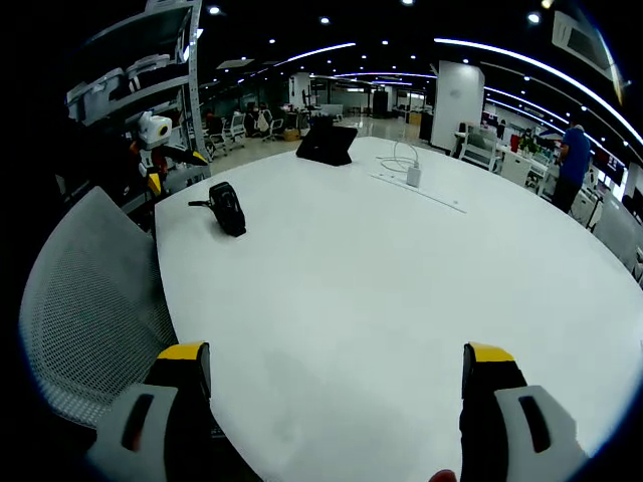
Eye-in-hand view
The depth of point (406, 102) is 521.6cm.
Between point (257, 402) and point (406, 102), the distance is 727.0cm.
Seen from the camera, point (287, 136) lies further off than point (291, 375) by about 439.2cm.
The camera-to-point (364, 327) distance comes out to 22.6cm.
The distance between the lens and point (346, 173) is 60.7cm.
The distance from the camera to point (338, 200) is 46.5cm.
